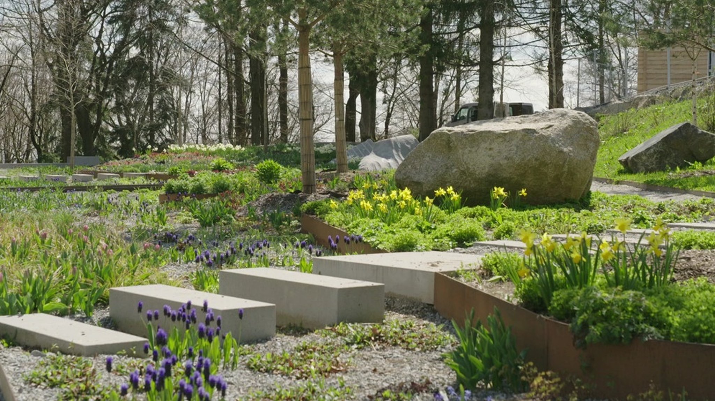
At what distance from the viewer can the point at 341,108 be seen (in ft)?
58.6

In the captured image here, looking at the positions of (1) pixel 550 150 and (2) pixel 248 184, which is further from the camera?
(2) pixel 248 184

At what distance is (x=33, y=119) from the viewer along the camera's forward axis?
1531 inches

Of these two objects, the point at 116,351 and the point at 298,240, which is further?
the point at 298,240

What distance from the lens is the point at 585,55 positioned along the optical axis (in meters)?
27.8

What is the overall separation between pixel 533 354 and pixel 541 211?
5.74m

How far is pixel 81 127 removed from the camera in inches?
1388

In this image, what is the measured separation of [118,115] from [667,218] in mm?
31806

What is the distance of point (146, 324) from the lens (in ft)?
16.6

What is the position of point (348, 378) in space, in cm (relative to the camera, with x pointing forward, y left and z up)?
(414, 5, -94)

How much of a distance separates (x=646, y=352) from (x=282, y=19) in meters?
10.7

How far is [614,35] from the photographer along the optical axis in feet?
70.1

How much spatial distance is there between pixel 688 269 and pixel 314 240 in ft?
18.1

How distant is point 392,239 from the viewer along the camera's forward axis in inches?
302

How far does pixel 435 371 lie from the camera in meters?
4.27

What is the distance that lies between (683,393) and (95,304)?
14.0 feet

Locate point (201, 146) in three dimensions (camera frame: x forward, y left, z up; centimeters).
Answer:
(3034, 603, 209)

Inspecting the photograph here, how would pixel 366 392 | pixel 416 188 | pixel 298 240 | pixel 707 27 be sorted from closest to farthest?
pixel 366 392 → pixel 298 240 → pixel 416 188 → pixel 707 27

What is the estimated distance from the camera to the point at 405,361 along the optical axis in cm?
449

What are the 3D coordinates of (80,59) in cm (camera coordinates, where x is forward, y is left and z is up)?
(3067, 1083, 551)

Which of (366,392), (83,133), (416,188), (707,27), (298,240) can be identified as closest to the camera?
(366,392)

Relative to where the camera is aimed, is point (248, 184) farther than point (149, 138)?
No

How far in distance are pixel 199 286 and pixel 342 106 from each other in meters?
11.8
